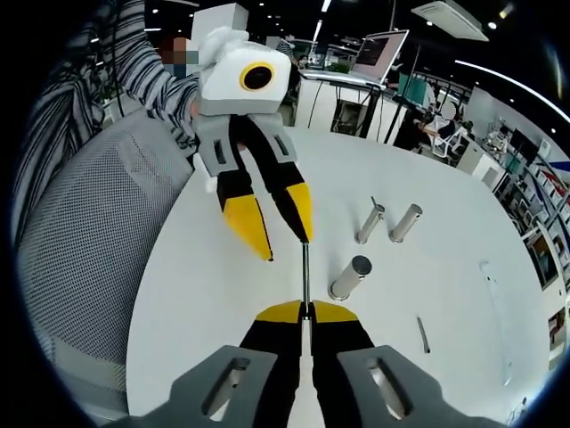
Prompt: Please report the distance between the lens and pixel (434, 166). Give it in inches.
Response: 19.8 in

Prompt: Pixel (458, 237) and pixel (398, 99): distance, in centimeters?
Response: 164.4 cm

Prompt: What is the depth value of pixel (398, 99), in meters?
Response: 1.300 m

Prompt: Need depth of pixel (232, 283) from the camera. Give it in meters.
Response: 0.186 m

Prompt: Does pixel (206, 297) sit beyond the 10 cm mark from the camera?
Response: yes

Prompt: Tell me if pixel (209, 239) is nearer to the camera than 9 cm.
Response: no

